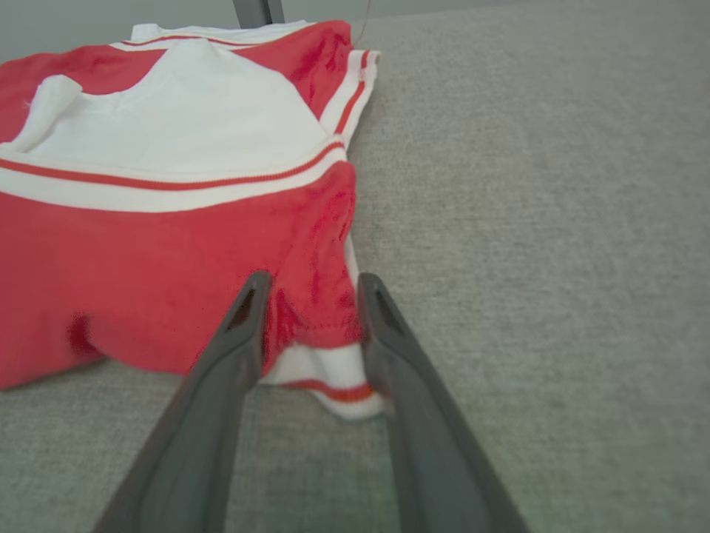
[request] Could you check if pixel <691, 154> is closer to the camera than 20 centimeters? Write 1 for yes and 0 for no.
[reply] 1
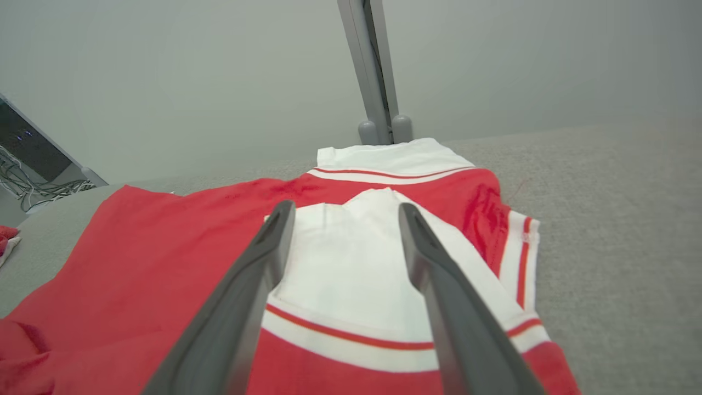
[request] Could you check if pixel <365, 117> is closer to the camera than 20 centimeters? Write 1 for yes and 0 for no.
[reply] 0
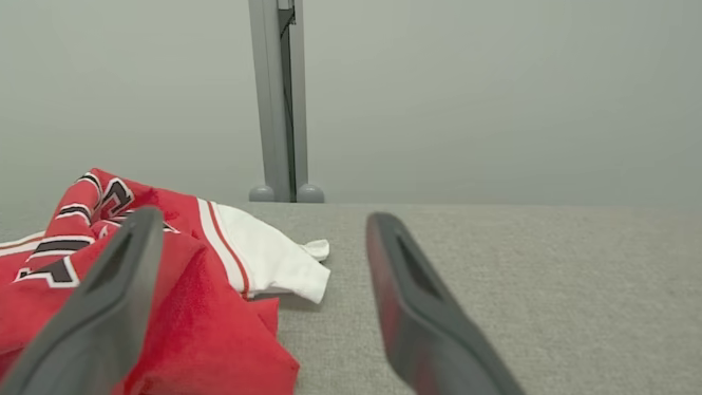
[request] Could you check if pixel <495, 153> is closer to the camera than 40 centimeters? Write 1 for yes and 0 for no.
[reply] 0
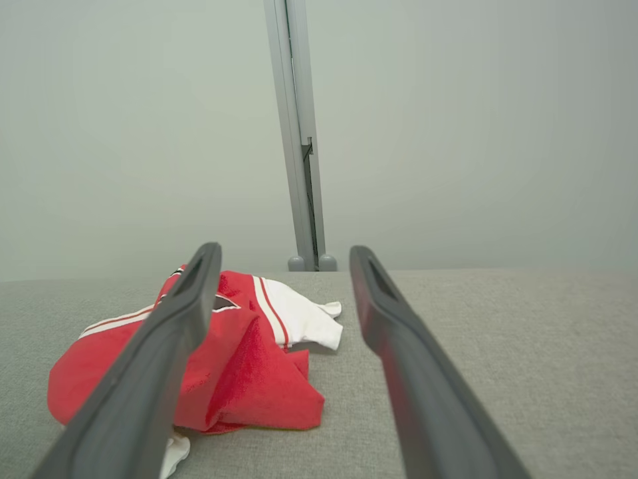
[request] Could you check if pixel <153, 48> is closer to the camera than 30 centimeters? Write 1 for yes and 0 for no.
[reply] 0
